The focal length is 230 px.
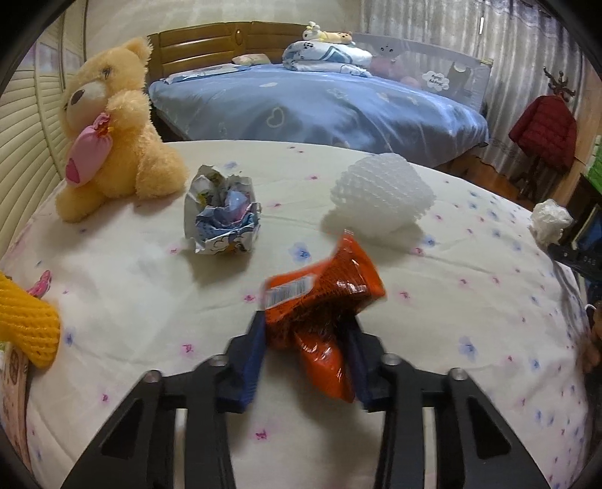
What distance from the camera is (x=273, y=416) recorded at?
0.096 metres

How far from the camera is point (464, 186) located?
0.249m

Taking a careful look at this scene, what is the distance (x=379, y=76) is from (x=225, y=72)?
1320 mm

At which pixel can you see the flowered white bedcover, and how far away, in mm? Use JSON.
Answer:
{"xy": [131, 293], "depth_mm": 134}

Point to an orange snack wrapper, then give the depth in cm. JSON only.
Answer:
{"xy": [323, 286], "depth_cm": 9.8}

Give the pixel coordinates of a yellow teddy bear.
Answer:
(113, 128)

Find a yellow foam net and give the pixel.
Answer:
(26, 323)

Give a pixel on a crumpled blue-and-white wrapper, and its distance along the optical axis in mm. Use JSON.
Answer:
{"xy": [222, 214], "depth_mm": 143}

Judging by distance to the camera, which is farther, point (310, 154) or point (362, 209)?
point (310, 154)

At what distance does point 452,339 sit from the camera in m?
0.123

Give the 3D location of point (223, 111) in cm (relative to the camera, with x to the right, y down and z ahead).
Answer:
(-16.2, -29.9, 38.5)

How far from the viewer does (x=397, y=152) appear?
0.454 meters

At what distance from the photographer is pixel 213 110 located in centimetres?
41.5

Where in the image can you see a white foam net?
[380,192]

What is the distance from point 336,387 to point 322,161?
9.45 inches

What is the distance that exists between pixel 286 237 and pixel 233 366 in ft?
0.373

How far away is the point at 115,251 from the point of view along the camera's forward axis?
0.157 meters

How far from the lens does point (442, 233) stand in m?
0.188

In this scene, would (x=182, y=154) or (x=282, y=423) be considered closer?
(x=282, y=423)

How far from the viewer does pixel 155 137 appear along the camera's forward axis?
0.202 metres

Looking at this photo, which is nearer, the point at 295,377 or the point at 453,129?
the point at 295,377

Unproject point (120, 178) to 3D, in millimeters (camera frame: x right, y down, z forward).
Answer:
(-200, -88, 185)
